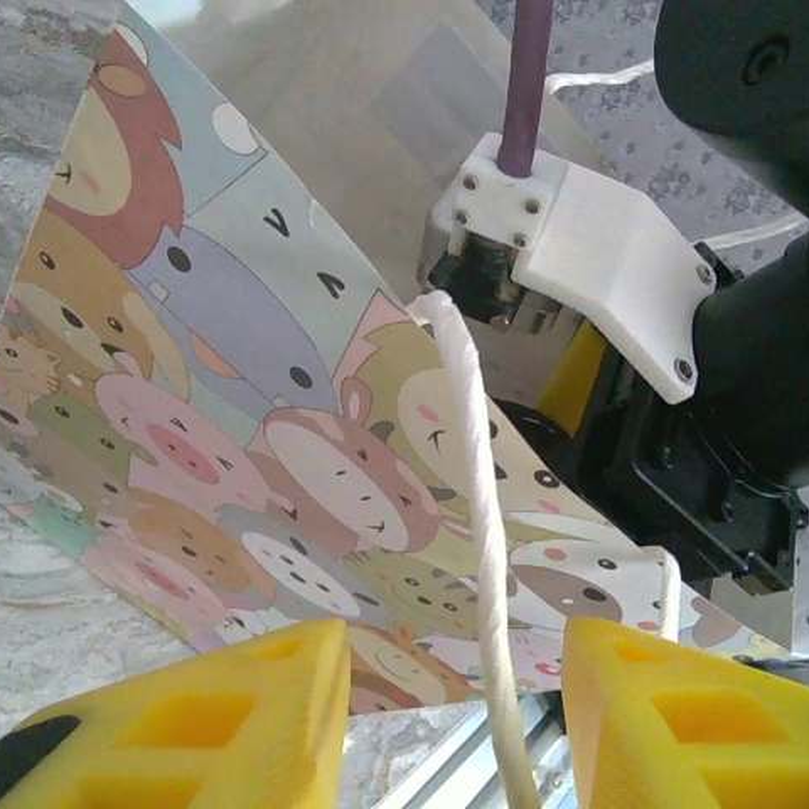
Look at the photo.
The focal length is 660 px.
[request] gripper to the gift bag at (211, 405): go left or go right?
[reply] Left.
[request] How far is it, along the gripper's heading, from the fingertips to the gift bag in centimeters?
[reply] 10.1 cm.
